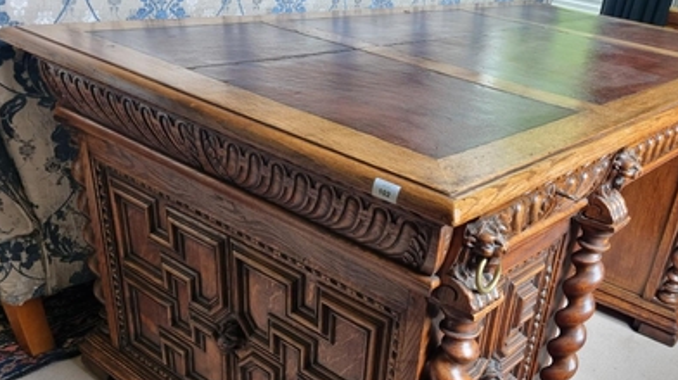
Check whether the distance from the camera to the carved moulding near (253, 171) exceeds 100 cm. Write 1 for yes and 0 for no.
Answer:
1
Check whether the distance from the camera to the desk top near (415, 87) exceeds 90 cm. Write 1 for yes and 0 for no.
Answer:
1
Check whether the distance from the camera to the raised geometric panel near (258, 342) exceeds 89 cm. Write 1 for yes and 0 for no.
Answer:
1
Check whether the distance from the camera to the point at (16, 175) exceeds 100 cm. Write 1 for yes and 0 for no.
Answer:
1
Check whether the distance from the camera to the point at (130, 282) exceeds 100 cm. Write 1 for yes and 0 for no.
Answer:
1
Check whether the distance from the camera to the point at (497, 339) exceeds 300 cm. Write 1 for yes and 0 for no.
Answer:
0
